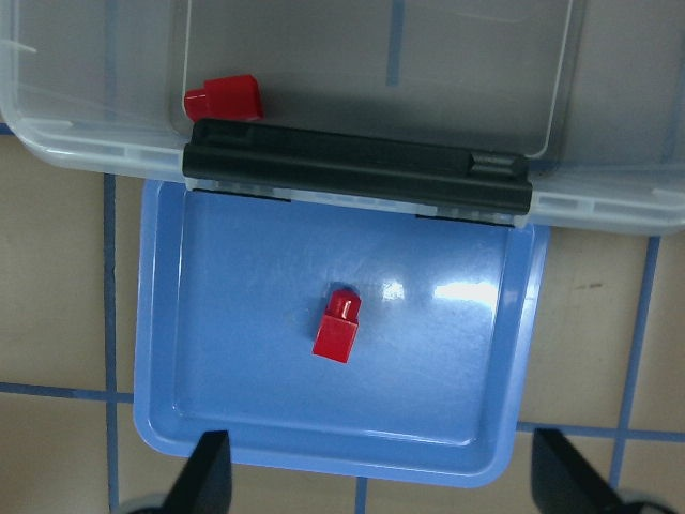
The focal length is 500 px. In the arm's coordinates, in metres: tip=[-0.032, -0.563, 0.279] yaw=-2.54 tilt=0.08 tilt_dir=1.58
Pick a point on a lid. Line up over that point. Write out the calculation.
Lid: at (241, 272)
Spot straight below the gripper: (372, 270)
Offset right in the picture ≈ -0.116 m
Offset up in the picture ≈ -0.001 m
Picture right, in the arm's axes = (cos(yaw), sin(yaw)) = (cos(-2.54), sin(-2.54)) = (-0.824, -0.566)
Picture up, in the arm's axes = (-sin(yaw), cos(yaw)) = (0.566, -0.824)
Move = offset right · picture right + offset up · picture up = -0.116 · (-0.824, -0.566) + (-0.001) · (0.566, -0.824) = (0.095, 0.066) m
Goal = tip + move = (-0.032, -0.563) + (0.095, 0.066) = (0.063, -0.497) m
Length of the move = √(0.095² + 0.066²) = 0.116 m
Lined up to begin with (within 0.02 m)? 0.116 ≥ 0.02, so no
